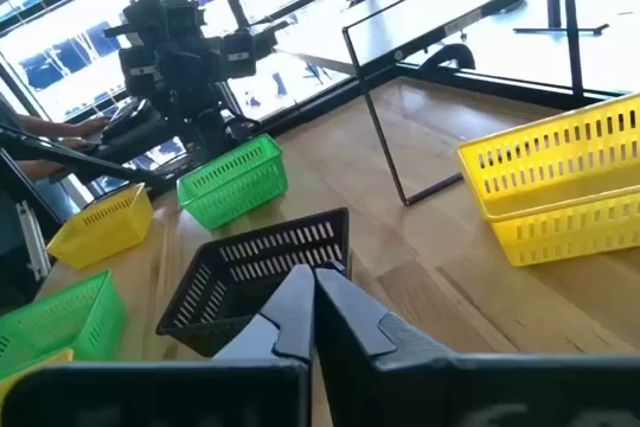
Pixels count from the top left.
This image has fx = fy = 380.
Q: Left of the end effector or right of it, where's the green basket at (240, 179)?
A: I'm going with left.
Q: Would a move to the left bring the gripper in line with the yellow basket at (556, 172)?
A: no
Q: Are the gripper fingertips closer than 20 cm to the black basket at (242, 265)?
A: no
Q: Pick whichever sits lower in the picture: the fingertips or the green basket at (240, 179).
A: The fingertips are lower in the picture.
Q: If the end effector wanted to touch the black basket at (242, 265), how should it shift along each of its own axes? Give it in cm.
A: It's 4.7 cm left, 12.6 cm down and 24.3 cm forward.
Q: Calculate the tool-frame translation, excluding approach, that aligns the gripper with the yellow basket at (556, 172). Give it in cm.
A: Shift 22.3 cm right and 2.5 cm down.
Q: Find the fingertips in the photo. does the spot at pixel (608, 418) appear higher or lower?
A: The spot at pixel (608, 418) is lower in the photo.
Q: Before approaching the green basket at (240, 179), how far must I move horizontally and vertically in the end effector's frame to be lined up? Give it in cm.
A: Move 6.2 cm left and 8.0 cm down.
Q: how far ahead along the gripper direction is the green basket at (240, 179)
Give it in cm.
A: 39.2 cm or so.
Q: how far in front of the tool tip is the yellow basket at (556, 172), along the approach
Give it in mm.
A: Roughly 216 mm.
